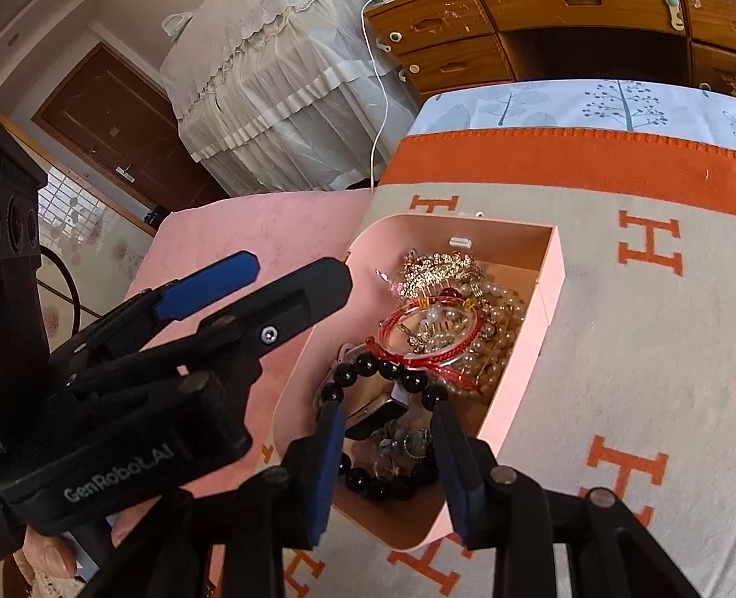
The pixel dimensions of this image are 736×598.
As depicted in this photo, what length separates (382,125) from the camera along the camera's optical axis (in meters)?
1.032

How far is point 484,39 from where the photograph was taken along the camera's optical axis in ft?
2.162

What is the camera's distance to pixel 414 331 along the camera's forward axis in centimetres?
22.1

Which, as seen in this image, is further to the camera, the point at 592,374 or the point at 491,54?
the point at 491,54

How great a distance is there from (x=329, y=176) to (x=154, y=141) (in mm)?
2126

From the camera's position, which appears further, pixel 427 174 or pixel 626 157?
pixel 427 174

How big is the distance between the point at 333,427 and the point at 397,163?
0.300 metres

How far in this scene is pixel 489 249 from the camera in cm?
20.3

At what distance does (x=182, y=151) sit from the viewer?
2528 millimetres

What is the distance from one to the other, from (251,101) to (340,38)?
51.3cm

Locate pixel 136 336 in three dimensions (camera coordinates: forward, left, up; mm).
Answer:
(128, 107, -15)

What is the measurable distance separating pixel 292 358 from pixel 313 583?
0.338 m

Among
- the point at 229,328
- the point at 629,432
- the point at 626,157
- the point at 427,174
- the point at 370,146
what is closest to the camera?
the point at 229,328

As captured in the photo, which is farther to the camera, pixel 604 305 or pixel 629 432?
pixel 604 305

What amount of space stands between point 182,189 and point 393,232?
3.073m

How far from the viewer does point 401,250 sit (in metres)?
0.243

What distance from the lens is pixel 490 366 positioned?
0.577ft

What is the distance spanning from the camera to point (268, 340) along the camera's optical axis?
9.3cm

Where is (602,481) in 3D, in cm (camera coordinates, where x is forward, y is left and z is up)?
(12.0, -11.6, -8.9)

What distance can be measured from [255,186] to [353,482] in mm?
1977

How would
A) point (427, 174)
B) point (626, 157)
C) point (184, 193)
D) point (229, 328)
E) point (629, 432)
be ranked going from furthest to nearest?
1. point (184, 193)
2. point (427, 174)
3. point (626, 157)
4. point (629, 432)
5. point (229, 328)

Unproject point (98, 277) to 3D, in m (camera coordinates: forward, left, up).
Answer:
(1.823, 1.903, 0.190)

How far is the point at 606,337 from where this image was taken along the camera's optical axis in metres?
0.153
